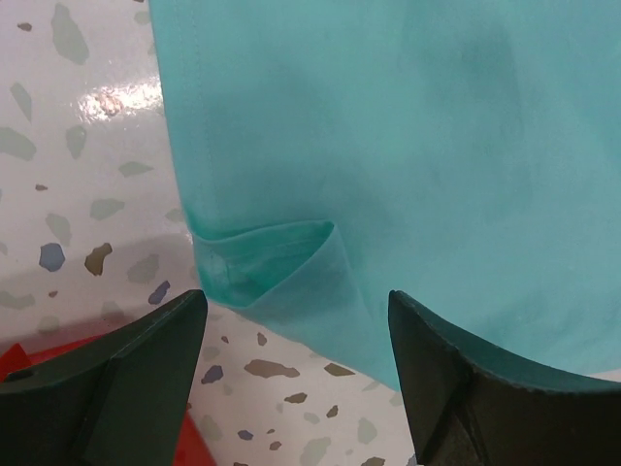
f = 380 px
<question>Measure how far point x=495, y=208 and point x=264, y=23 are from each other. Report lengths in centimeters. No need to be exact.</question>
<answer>14</answer>
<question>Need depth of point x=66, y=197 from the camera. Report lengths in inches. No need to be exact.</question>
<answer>7</answer>
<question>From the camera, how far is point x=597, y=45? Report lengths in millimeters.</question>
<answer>169</answer>
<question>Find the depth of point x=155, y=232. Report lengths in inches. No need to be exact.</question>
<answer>7</answer>
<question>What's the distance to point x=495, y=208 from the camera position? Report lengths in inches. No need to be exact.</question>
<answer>8</answer>
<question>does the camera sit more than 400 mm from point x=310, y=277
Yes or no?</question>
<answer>no</answer>
